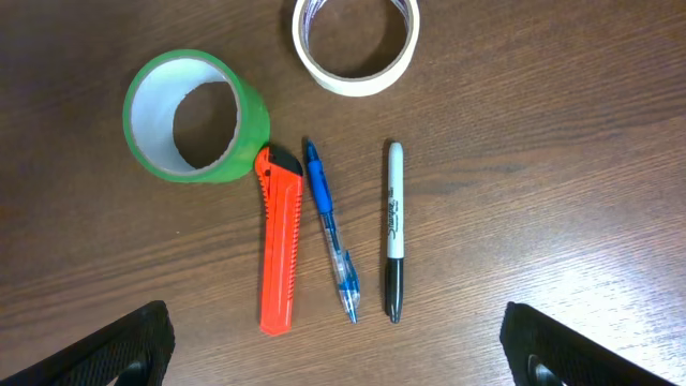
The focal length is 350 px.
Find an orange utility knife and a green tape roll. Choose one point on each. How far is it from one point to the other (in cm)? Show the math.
Orange utility knife: at (277, 165), depth ~ 26.3 cm
Green tape roll: at (184, 69), depth ~ 24.9 cm
Difference in the image plane ~ 9.4 cm
Depth difference = 26.3 - 24.9 = 1.4 cm
Straight-line distance = sqrt(difference in the image plane**2 + depth difference**2) = sqrt(9.4**2 + 1.4**2) = 9.5 cm
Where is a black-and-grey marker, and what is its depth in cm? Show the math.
Position in the image: (397, 231)
Edges: (393, 322), (397, 143)
Size in the image = sqrt((397 - 393)**2 + (322 - 143)**2) = 179 px
Actual size ~ 13.7 cm
Distance from the camera = focal length * actual size / size in the image = 350 * 13.7 / 179 = 26.8 cm
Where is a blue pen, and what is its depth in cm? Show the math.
Position in the image: (344, 269)
Edges: (310, 142), (356, 316)
Size in the image = sqrt((356 - 310)**2 + (316 - 142)**2) = 180 px
Actual size ~ 14.1 cm
Distance from the camera = focal length * actual size / size in the image = 350 * 14.1 / 180 = 27.4 cm
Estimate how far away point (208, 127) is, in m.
0.285
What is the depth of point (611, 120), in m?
0.254
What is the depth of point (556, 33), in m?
0.257
